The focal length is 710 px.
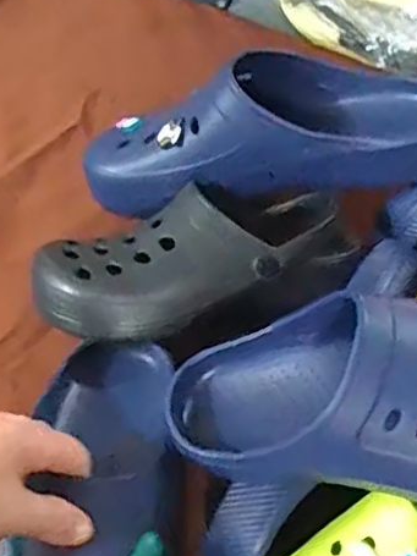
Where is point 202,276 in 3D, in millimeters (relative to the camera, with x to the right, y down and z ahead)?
(-5, 0, 536)

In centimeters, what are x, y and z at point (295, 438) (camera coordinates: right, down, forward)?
(4.6, 8.5, 37.1)

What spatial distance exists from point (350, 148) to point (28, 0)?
469 millimetres

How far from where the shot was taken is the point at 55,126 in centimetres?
71.0

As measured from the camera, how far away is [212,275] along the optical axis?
0.536 metres

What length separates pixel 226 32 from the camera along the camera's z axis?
76.0 cm

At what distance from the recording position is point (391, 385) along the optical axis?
36.2 cm

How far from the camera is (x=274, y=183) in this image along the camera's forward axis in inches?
21.97

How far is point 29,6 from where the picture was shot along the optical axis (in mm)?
822

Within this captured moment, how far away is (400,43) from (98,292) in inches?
28.12

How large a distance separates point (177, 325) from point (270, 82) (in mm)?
232

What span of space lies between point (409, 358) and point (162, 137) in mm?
297

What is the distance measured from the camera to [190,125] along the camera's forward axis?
22.53 inches

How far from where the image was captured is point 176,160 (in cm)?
58.4

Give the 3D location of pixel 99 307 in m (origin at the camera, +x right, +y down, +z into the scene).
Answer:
(-0.081, 0.023, 0.529)

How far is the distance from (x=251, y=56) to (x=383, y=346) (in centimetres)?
31.1

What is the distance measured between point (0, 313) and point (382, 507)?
13.68 inches

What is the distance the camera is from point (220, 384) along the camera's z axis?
1.481 feet
